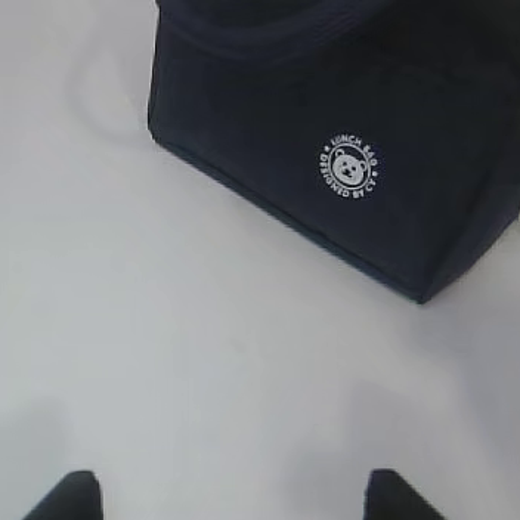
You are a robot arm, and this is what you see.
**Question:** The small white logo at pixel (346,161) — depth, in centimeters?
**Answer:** approx. 35.7 cm

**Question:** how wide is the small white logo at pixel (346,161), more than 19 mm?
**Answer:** yep

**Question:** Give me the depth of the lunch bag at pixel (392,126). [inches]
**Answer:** approx. 13.0 in

